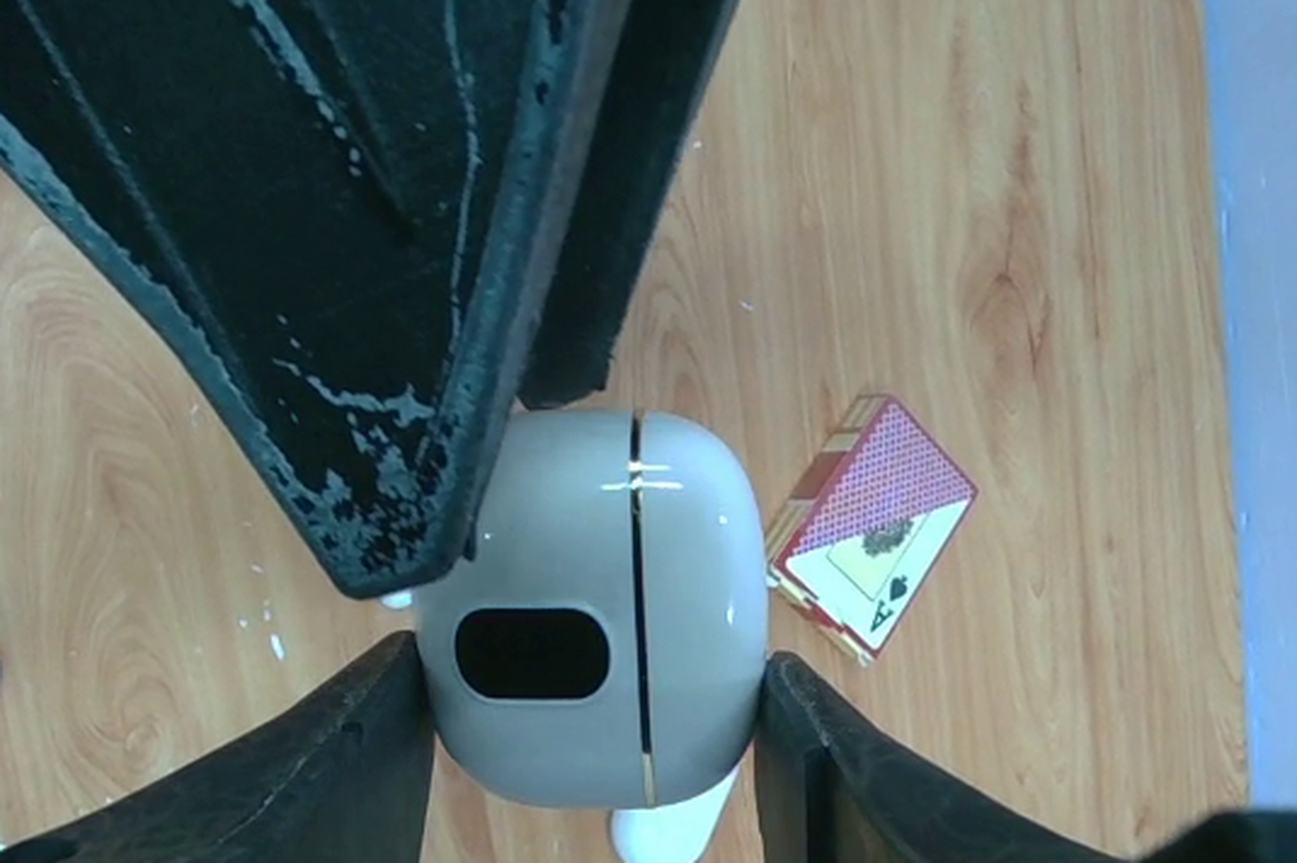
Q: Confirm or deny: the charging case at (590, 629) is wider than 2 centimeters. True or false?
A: True.
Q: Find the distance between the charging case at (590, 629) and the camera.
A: 123 millimeters.
